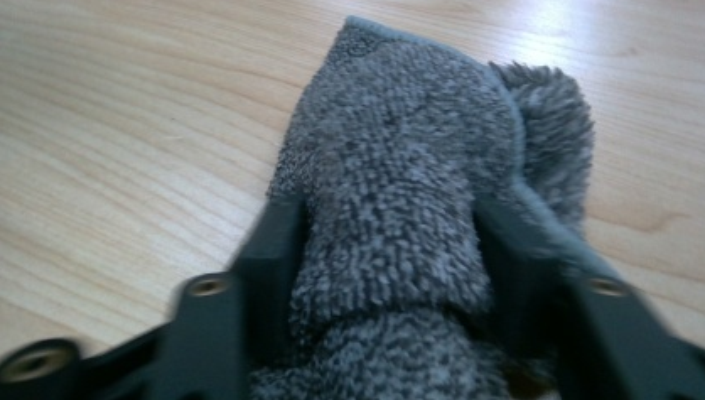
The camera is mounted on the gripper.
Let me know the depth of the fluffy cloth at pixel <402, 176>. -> About 8.4 centimetres from the camera.
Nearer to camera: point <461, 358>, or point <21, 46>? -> Point <461, 358> sits closer.
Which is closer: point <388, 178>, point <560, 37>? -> Point <388, 178> is closer to the camera.
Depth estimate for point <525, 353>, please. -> 7.3 centimetres from the camera.
